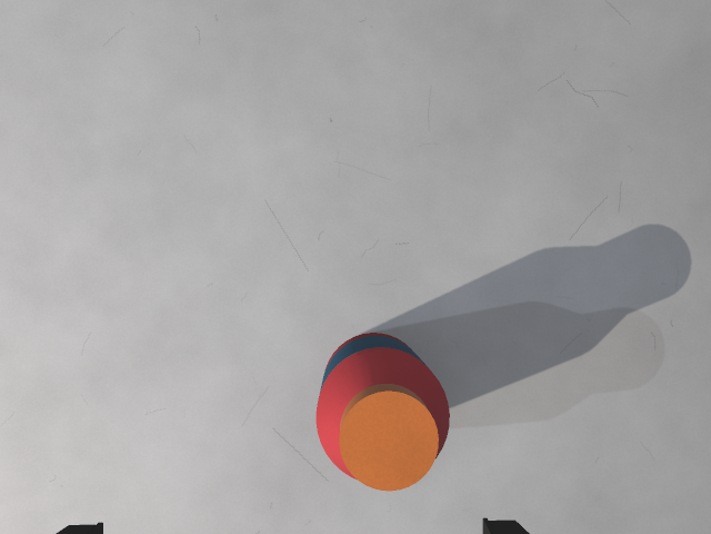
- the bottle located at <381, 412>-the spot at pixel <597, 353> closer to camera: The bottle located at <381, 412>
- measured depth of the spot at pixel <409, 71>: 0.288 m
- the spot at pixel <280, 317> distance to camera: 0.285 m
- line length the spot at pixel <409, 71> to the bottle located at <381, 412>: 0.170 m
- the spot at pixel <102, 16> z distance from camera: 0.286 m
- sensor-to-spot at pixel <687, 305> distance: 0.288 m
